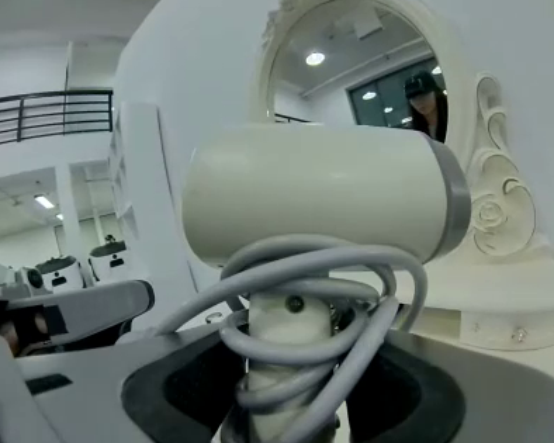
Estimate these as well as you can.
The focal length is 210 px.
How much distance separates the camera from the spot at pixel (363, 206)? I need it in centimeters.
8.0 cm, roughly.
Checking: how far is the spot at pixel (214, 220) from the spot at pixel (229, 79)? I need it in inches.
Around 30.1 in.
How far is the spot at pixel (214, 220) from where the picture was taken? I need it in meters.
The depth is 0.087 m.
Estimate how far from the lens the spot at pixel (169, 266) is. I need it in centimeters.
The spot at pixel (169, 266) sits about 122.9 cm away.
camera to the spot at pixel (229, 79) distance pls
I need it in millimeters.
It's about 656 mm away.
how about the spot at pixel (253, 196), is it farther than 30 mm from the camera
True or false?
true
